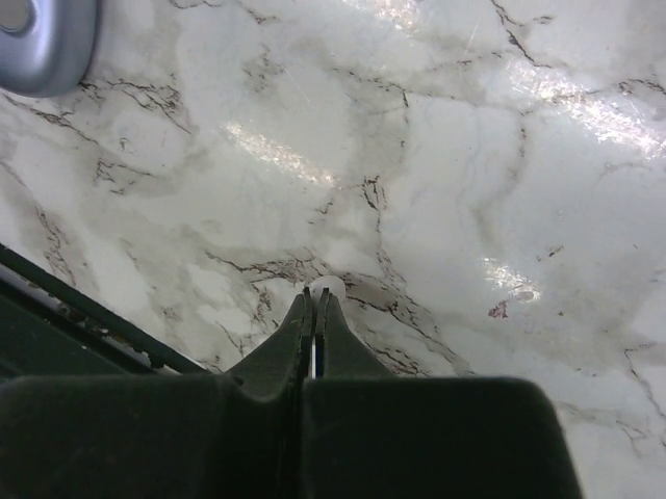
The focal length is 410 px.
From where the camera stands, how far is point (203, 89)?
0.159 m

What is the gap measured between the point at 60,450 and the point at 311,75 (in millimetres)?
142

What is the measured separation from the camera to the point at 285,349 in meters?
0.094

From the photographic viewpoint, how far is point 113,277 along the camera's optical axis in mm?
201

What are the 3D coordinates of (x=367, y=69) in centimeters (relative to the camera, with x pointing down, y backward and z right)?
(-6.4, -14.3, 1.1)

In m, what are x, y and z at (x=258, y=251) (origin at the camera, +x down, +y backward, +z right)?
(0.000, -0.178, -0.034)

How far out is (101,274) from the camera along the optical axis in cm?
20.2

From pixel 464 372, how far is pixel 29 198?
0.219 m

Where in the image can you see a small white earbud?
[329,285]

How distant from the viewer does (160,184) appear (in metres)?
0.177

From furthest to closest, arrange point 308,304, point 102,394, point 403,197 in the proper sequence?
point 403,197
point 308,304
point 102,394

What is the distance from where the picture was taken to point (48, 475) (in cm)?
3.0

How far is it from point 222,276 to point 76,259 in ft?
0.261

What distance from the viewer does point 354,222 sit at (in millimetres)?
164

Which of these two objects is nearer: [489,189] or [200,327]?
[489,189]

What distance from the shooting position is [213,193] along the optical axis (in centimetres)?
17.3

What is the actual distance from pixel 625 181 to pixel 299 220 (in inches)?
4.67

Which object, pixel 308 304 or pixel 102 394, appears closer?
pixel 102 394
